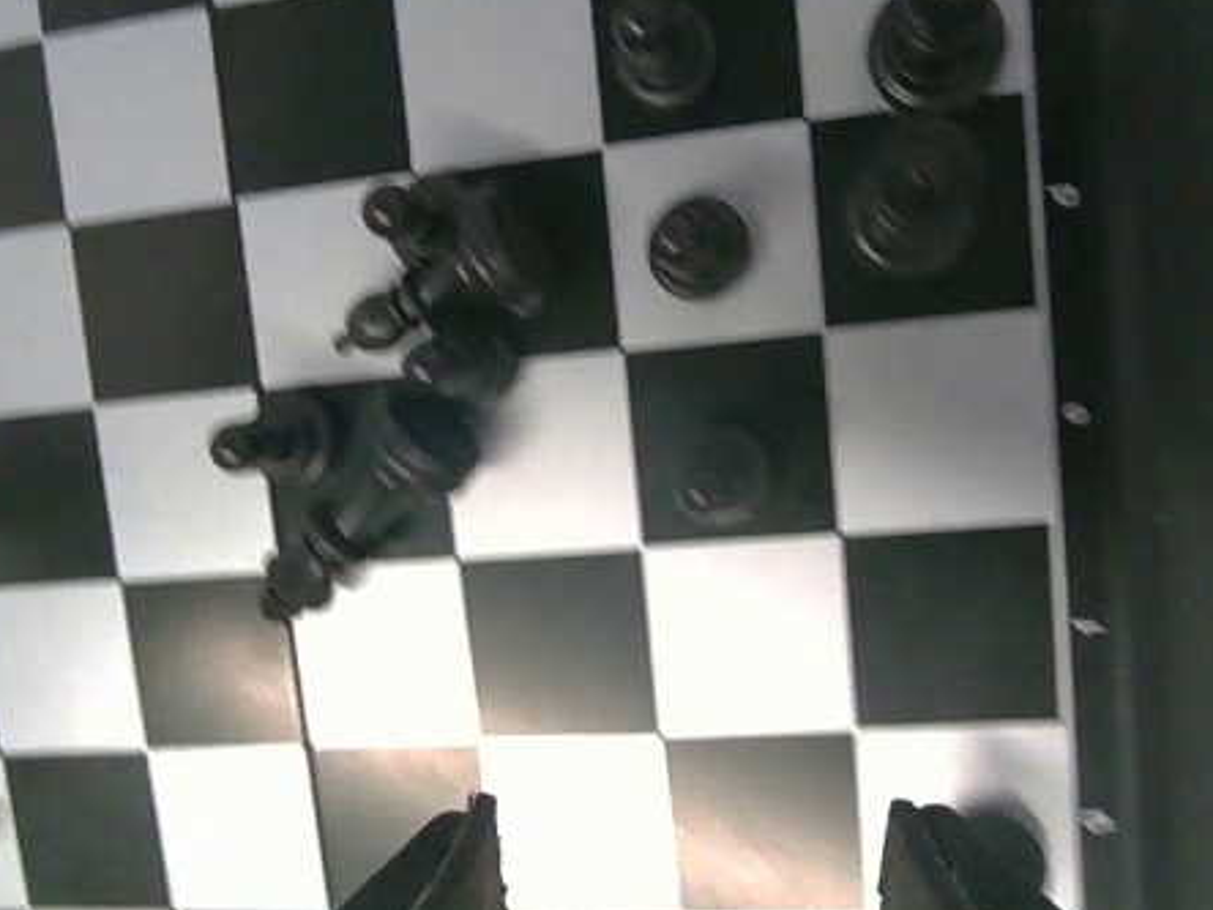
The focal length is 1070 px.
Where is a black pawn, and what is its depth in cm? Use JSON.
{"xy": [935, 45], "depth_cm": 14.1}
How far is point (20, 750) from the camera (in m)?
0.199
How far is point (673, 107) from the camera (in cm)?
16.3
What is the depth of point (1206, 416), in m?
0.170
